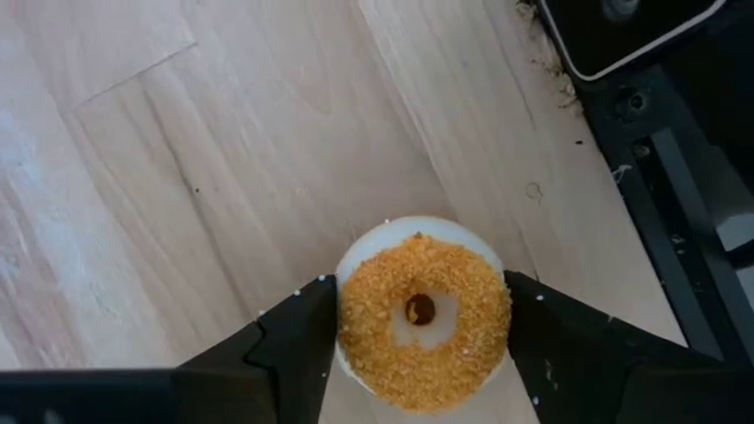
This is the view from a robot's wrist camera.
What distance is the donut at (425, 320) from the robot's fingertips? About 21mm from the donut at (425, 320).
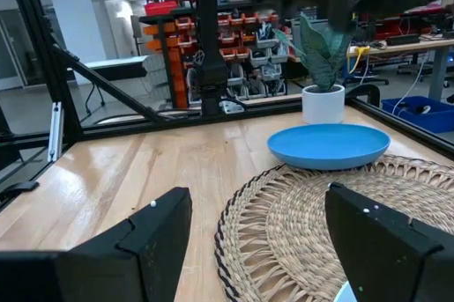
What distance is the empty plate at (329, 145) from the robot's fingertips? About 436mm from the empty plate at (329, 145).
